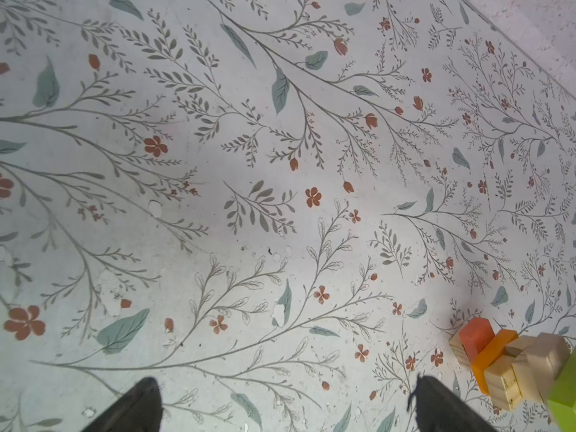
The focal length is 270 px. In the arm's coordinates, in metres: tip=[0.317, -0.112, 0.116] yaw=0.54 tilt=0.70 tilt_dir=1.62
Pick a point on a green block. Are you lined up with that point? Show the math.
Green block: at (567, 400)
Where the gripper would land, going straight down: (231, 333)
Error right in the picture ≈ 0.210 m
Error up in the picture ≈ -0.040 m
Picture right, in the arm's axes = (cos(yaw), sin(yaw)) = (cos(0.54), sin(0.54)) = (0.858, 0.514)
Picture up, in the arm's axes = (-sin(yaw), cos(yaw)) = (-0.514, 0.858)
Move = error right × picture right + error up × picture up = 0.210 × (0.858, 0.514) + (-0.040) × (-0.514, 0.858) = (0.201, 0.074) m
Goal = tip + move = (0.317, -0.112) + (0.201, 0.074) = (0.518, -0.038) m
Distance to move = √(0.201² + 0.074²) = 0.214 m
Lined up (within 0.02 m)? 0.214 ≥ 0.02, so no
